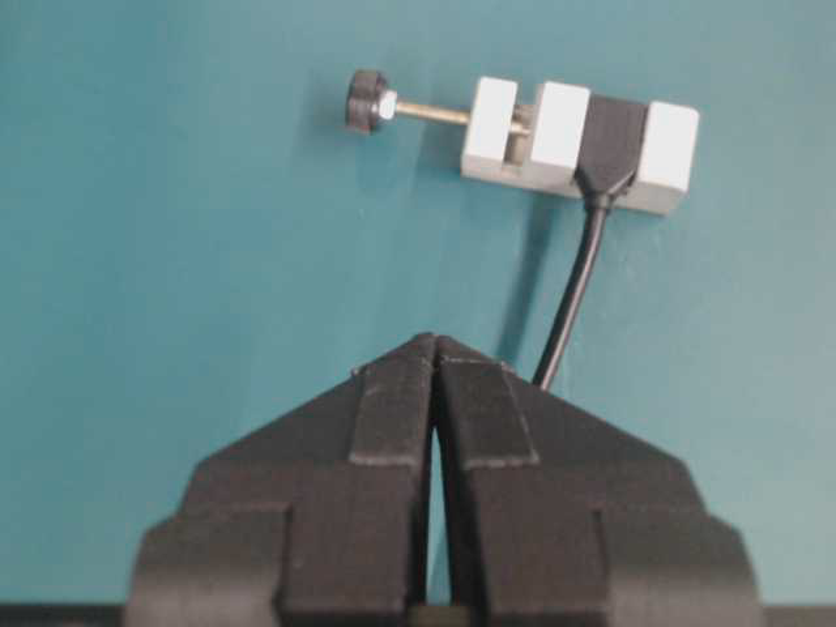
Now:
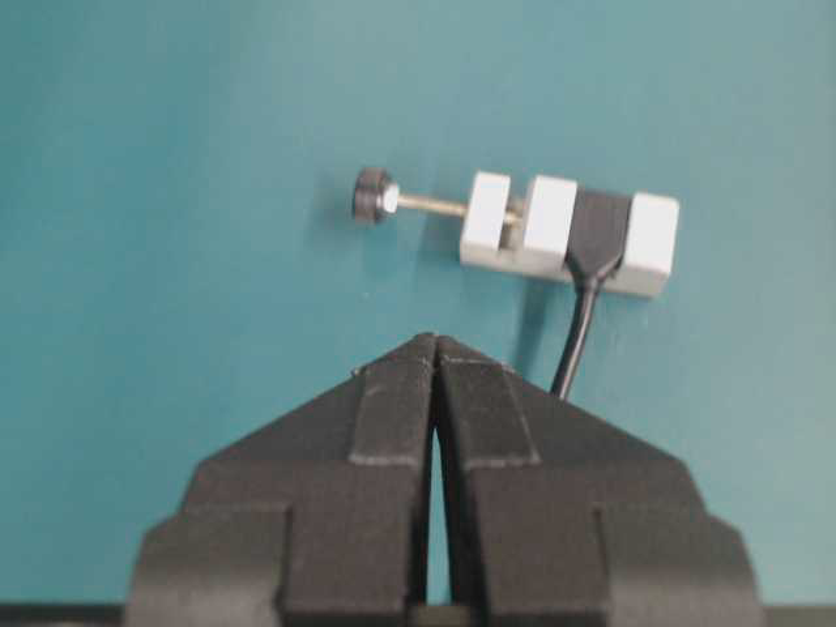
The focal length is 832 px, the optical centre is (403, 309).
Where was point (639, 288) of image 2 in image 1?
[652, 204]
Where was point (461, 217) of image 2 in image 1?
[464, 126]
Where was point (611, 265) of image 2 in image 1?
[624, 182]
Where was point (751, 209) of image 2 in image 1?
[775, 119]
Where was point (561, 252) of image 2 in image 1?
[570, 167]
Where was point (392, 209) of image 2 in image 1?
[389, 116]
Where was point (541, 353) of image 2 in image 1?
[546, 274]
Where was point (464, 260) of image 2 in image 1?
[466, 173]
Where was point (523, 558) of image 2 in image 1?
on the gripper
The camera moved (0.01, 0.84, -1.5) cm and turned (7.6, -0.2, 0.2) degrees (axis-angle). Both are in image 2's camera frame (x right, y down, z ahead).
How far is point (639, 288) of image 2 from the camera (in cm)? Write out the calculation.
Same point in image 1: (652, 204)
Lens distortion: small
With the camera's turn undone = (652, 204) rotated by (-7.6, 0.2, -0.2) degrees = (653, 314)
Disparity in y = 314 - 288 = 26 px
Pixels from centre = 314 - 309 = 5 px
Depth = (focal length × move down - pixels from centre × move ahead) / disparity = (832 × 0.84 - 5 × (-1.5)) / 26 = (698.88 - (-7.5)) / 26 = 706.38 / 26 = 27.2 cm
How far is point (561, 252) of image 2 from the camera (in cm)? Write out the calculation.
Same point in image 1: (570, 167)
Lens distortion: small
With the camera's turn undone = (570, 167) rotated by (-7.6, 0.2, -0.2) degrees = (570, 278)
Disparity in y = 278 - 252 = 26 px
Pixels from centre = 278 - 309 = -31 px
Depth = (focal length × move down - pixels from centre × move ahead) / disparity = (832 × 0.84 - (-31) × (-1.5)) / 26 = (698.88 - 46.5) / 26 = 652.38 / 26 = 25.1 cm
